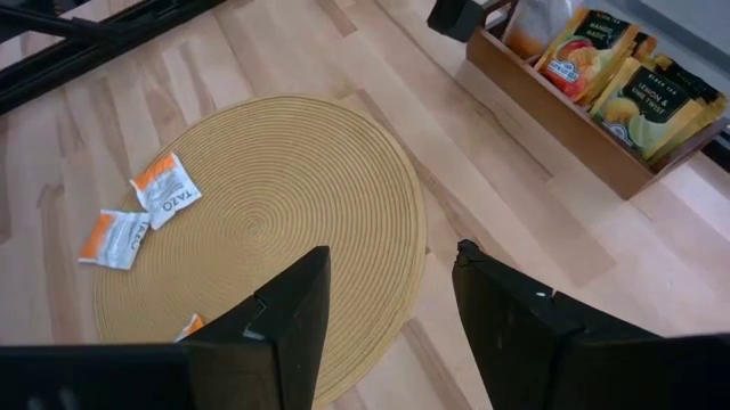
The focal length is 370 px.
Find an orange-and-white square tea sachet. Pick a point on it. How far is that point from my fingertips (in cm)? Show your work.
Where the fingertips would meet: pixel (399, 265), depth: about 10.9 cm
Orange-and-white square tea sachet: pixel (165, 188), depth: about 43.5 cm
Forward = object depth - fingertip depth = 43.5 - 10.9 = 32.6 cm
Right of the fingertips: about -24.3 cm
Down from the fingertips: about -3.5 cm
Straight-line distance = sqrt(forward^2 + right^2 + down^2) = sqrt(32.6^2 + (-24.3)^2 + (-3.5)^2) = 40.8 cm
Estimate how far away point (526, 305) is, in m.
0.069
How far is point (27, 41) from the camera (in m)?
0.635
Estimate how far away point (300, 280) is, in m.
0.081
